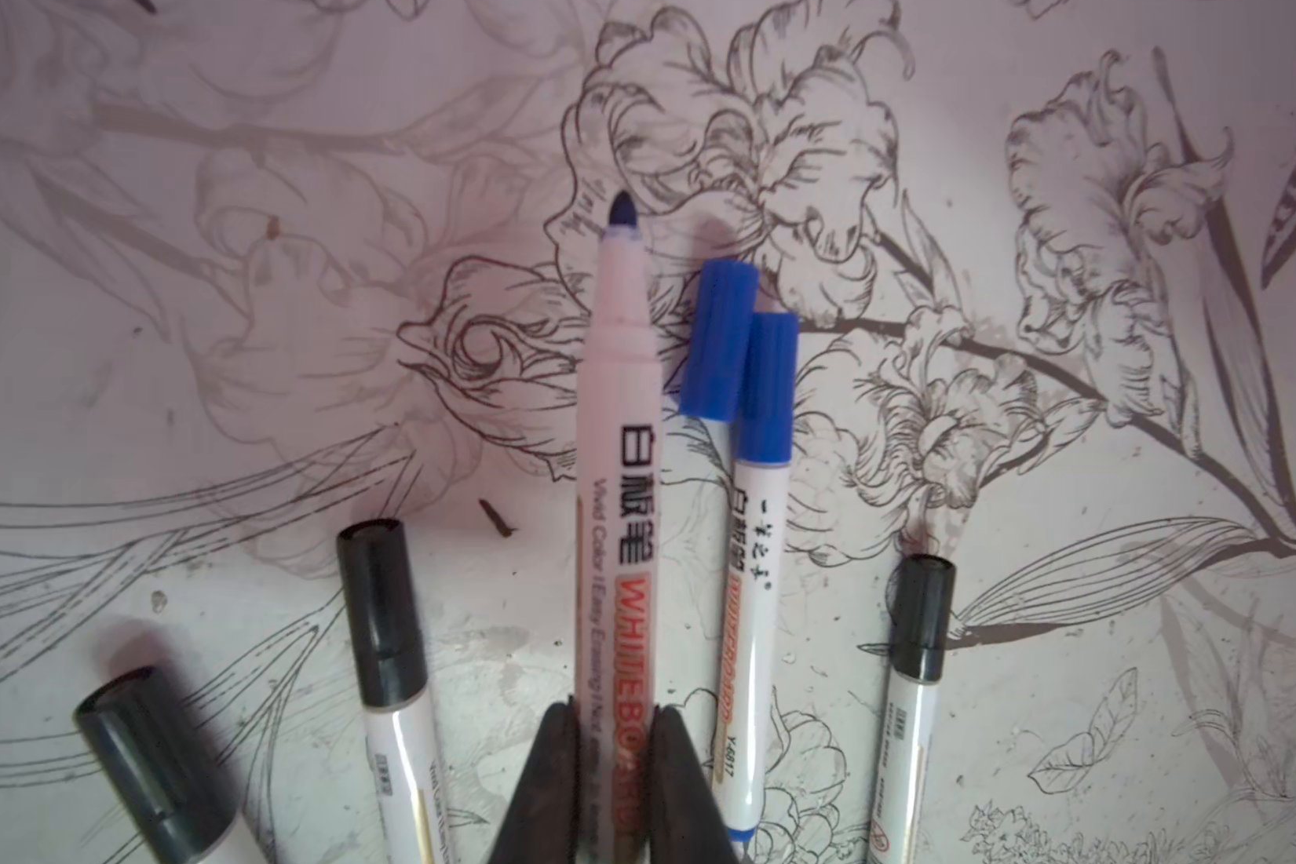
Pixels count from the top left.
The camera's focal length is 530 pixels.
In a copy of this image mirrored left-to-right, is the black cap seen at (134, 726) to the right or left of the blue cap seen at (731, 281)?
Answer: right
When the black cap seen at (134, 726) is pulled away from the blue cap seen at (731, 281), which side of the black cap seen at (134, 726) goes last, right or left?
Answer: right
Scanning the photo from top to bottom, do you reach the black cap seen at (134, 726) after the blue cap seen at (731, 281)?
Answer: yes
